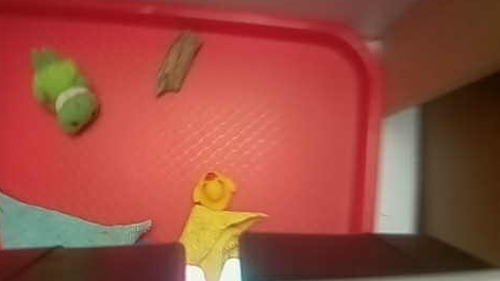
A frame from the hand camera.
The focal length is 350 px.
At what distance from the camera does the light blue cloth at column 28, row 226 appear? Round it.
Roughly 0.30 m
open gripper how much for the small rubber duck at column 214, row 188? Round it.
Roughly 0.03 m
